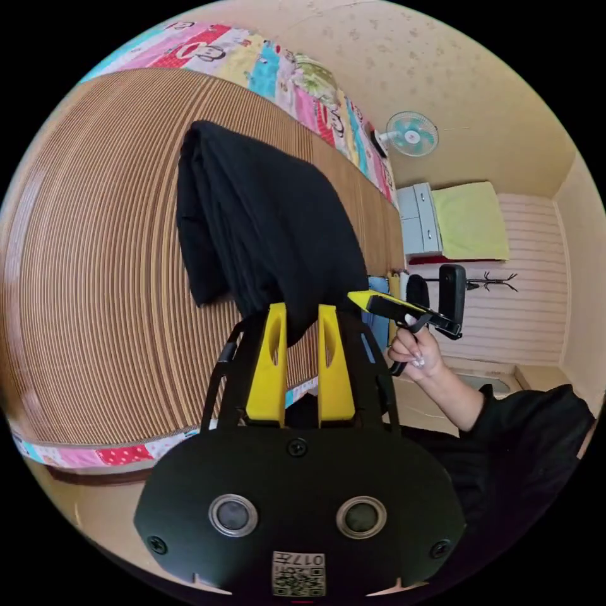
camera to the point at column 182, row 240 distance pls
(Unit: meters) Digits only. 0.215
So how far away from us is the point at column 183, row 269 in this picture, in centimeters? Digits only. 23.5
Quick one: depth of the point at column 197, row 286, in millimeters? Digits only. 238
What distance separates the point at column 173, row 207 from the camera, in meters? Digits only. 0.210
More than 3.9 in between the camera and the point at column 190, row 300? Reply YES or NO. YES
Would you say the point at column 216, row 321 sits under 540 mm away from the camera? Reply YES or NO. YES
